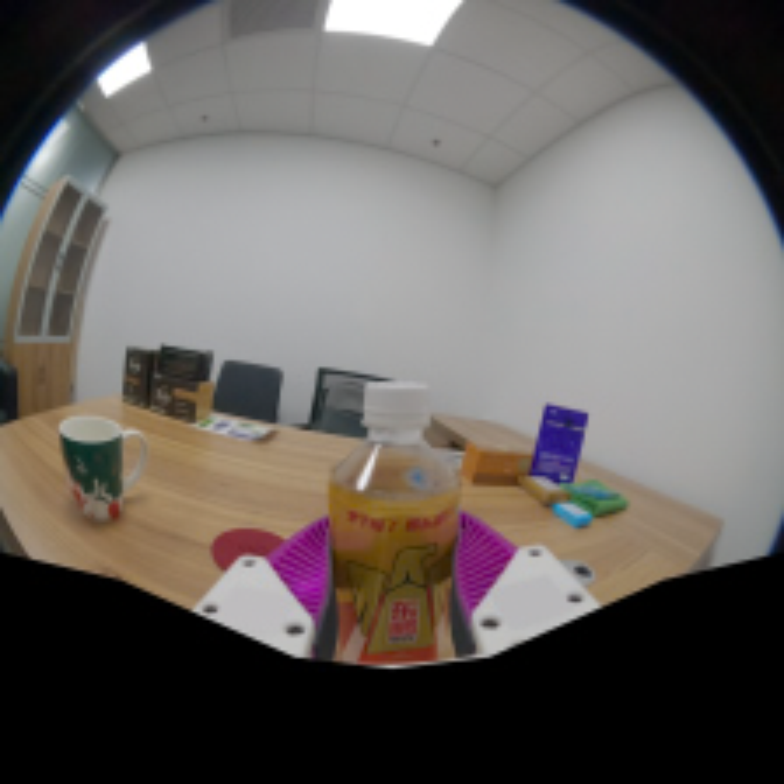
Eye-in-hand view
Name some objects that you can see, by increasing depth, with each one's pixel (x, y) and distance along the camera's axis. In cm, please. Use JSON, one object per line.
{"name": "red round coaster", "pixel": [232, 544], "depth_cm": 24.2}
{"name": "blue eraser", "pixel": [572, 512], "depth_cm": 44.2}
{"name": "green sponge", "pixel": [596, 498], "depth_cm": 50.2}
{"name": "black box", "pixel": [138, 362], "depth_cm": 54.5}
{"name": "black box", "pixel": [173, 397], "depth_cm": 56.3}
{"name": "black box", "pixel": [176, 362], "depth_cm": 56.4}
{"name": "orange cardboard box", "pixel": [484, 467], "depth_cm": 61.8}
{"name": "purple box", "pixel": [561, 435], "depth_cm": 65.5}
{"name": "black office chair", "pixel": [337, 407], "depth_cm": 143.9}
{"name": "black office chair", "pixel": [243, 390], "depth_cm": 147.4}

